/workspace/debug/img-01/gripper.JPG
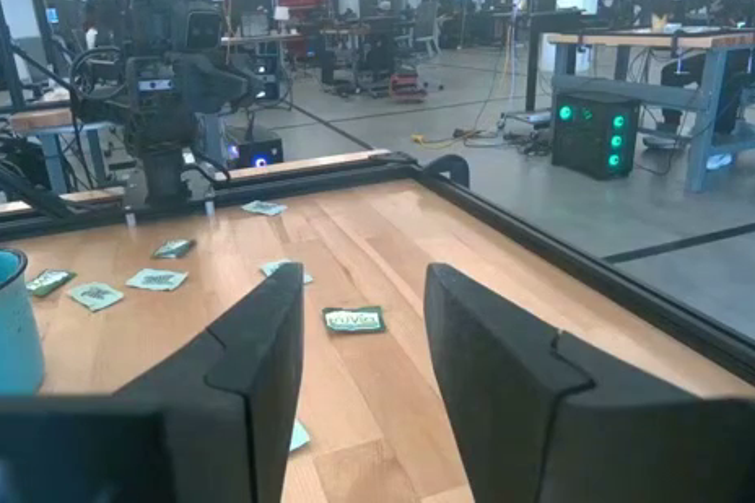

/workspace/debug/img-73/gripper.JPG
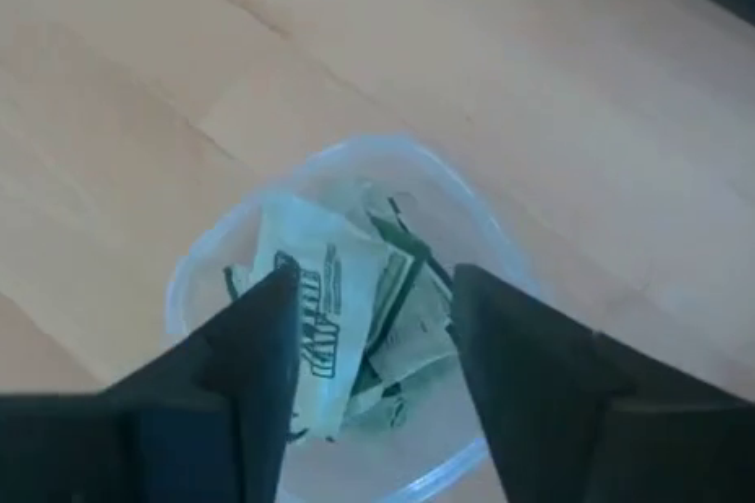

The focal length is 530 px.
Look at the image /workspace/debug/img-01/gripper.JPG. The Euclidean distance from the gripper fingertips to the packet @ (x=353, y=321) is 33.5cm.
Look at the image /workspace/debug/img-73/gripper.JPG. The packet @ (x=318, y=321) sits 1.3cm from the gripper's fingertips.
